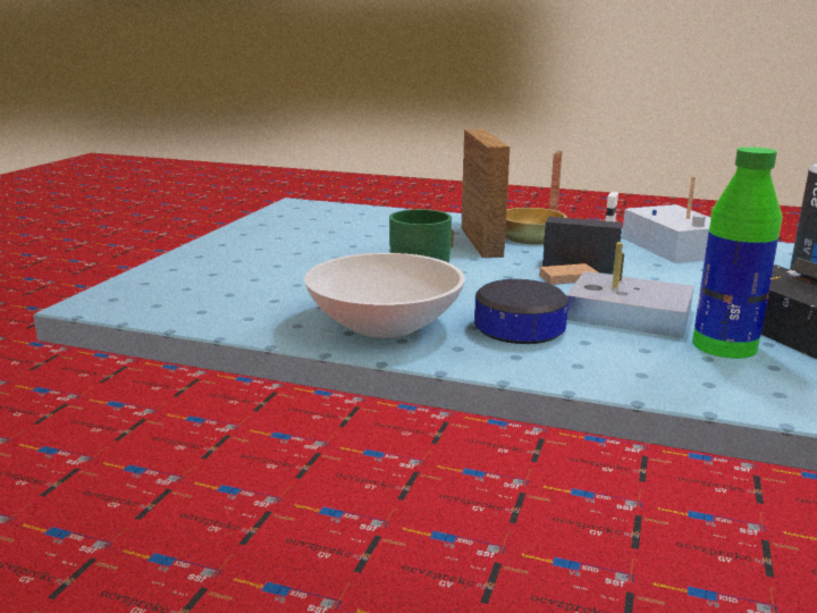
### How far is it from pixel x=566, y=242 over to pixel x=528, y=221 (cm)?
about 17 cm

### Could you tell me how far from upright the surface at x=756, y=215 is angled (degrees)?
about 23°

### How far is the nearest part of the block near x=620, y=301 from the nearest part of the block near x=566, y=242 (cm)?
about 8 cm

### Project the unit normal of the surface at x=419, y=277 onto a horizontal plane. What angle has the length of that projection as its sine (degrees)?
about 53°

